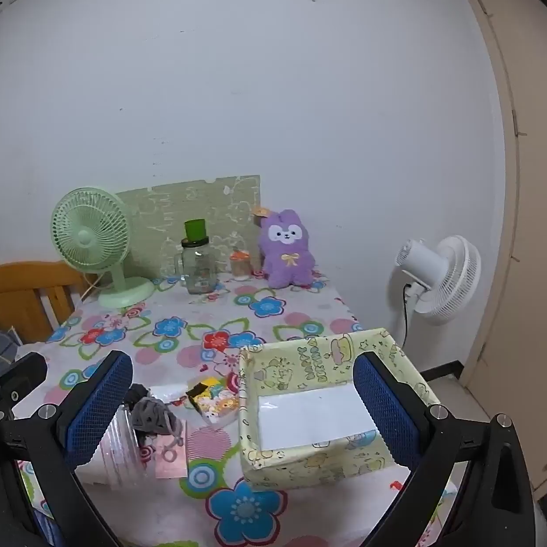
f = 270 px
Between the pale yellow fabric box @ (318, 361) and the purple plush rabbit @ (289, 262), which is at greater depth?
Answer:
the purple plush rabbit
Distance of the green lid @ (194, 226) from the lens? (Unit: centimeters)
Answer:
about 64.2cm
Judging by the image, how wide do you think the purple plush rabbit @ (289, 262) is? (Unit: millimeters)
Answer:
about 120mm
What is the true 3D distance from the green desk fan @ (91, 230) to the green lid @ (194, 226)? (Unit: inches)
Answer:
about 9.7in
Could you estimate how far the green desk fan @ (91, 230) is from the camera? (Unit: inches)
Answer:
about 21.1in
